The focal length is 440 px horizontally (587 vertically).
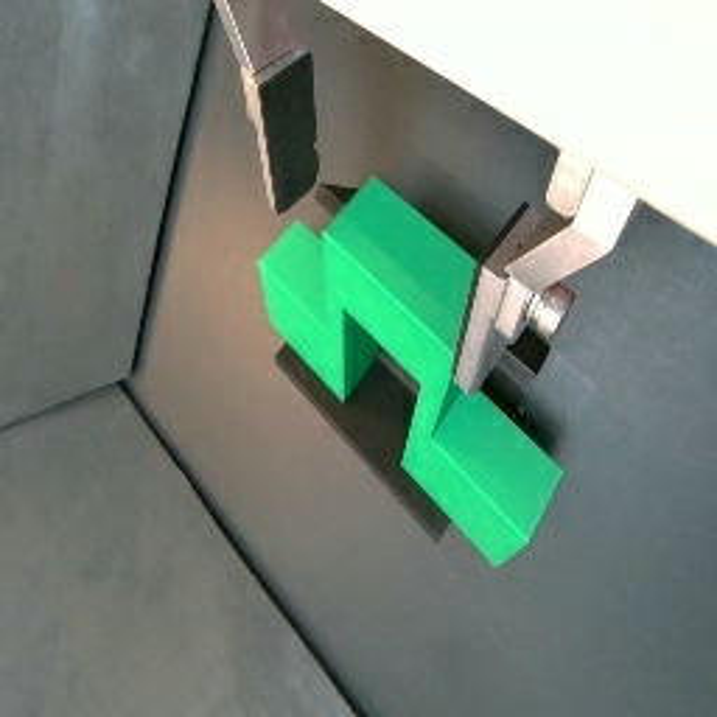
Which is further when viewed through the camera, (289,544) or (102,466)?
(102,466)

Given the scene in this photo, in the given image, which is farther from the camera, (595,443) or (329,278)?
(595,443)

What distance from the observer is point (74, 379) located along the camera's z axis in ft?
1.227

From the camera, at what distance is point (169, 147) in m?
0.314

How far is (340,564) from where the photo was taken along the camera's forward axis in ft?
0.992

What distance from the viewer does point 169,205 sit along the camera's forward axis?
341 mm

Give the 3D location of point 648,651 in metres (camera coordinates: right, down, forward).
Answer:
(0.146, 0.108, 0.212)

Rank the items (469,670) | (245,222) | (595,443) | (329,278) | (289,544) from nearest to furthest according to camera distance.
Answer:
1. (329,278)
2. (595,443)
3. (469,670)
4. (245,222)
5. (289,544)

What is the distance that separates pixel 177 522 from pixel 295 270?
21.8 cm

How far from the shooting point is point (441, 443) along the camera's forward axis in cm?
18.9

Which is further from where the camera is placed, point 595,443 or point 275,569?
point 275,569

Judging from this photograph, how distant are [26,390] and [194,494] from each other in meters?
0.160

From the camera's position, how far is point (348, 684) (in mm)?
315

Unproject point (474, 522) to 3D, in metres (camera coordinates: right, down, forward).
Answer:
(0.057, 0.057, 0.202)

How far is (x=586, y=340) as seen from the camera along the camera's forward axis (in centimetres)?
20.6

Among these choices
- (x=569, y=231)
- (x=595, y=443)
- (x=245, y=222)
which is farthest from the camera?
(x=245, y=222)

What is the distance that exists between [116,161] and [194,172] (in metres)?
0.055

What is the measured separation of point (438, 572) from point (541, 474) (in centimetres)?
10.4

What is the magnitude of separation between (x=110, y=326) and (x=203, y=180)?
12.9 centimetres

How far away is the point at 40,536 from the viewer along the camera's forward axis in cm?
35.2

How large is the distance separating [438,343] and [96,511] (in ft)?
1.100

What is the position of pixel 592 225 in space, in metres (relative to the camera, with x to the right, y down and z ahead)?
(0.047, -0.019, 0.084)

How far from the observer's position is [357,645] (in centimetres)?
30.6
